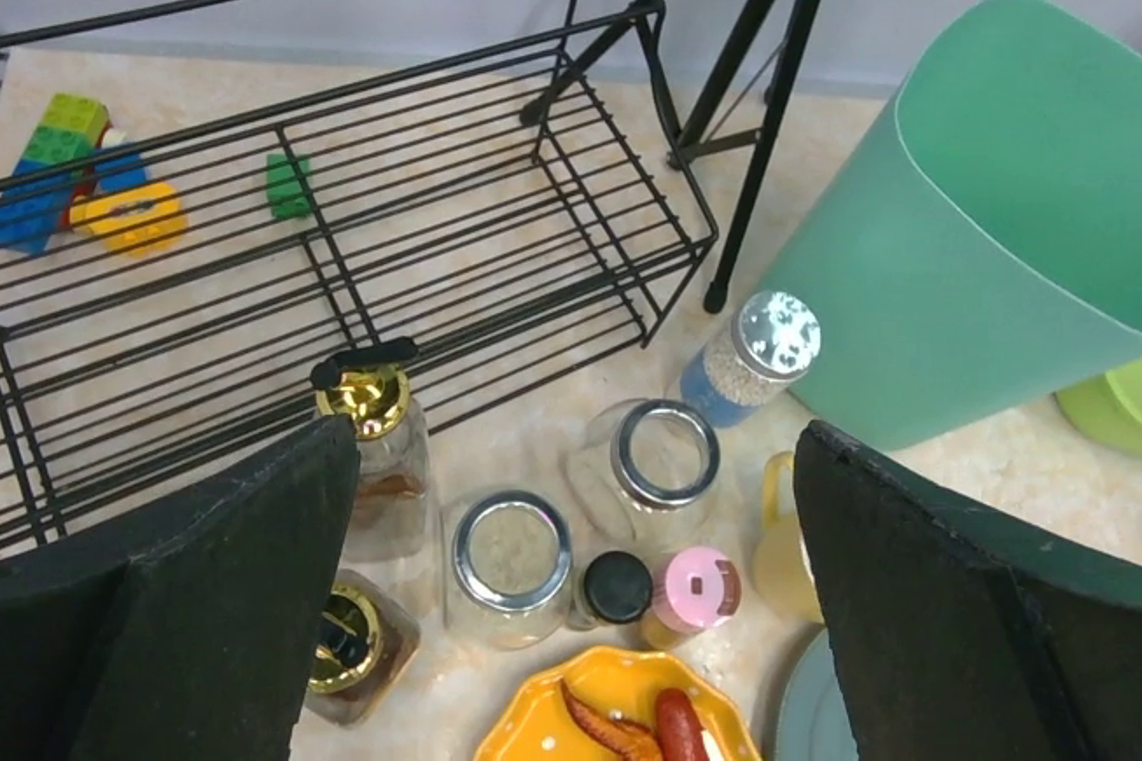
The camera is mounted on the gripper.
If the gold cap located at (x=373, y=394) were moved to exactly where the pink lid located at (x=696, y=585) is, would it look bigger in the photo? No
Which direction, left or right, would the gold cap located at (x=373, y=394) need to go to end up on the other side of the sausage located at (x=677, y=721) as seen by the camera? Right
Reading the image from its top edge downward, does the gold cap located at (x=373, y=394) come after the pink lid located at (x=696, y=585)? No
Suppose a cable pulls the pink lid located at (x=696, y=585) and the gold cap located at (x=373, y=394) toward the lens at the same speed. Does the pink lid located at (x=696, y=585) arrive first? No
